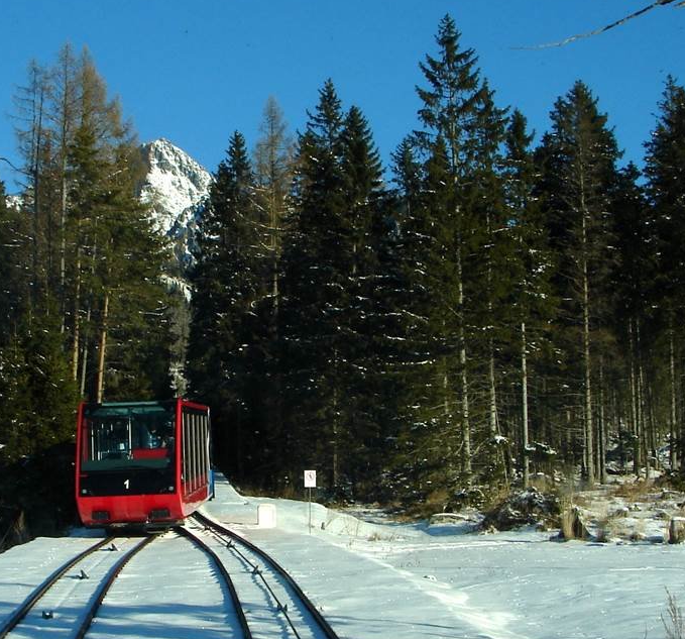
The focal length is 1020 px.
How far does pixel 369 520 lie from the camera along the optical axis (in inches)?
1240

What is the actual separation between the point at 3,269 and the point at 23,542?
18773mm

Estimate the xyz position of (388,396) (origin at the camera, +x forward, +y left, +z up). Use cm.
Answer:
(3617, -164, -272)

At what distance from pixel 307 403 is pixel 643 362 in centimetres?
1400

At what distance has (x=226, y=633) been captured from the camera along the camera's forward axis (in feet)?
35.8

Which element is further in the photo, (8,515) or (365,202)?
(365,202)

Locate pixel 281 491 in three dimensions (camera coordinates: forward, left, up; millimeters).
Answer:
(43446, 2593, -7337)

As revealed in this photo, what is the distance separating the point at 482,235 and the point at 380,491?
38.1ft

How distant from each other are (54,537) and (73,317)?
1641 centimetres

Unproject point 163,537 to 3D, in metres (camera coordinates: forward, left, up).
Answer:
(22.74, 4.01, -4.90)

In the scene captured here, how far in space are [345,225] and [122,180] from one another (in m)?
9.33

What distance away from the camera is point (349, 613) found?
39.6 ft

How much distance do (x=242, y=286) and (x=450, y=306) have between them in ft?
57.0

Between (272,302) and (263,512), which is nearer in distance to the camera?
(263,512)

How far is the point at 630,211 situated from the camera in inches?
1625

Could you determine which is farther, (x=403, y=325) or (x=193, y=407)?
(x=403, y=325)

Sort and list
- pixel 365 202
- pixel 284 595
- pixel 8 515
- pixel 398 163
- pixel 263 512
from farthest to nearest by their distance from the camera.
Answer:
pixel 398 163
pixel 365 202
pixel 8 515
pixel 263 512
pixel 284 595

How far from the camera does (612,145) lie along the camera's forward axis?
4455cm

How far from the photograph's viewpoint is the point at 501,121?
113ft

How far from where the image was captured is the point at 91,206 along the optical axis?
1492 inches

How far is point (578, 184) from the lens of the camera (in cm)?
3729

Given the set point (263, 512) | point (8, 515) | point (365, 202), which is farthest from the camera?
point (365, 202)

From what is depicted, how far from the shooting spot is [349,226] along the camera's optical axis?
123ft
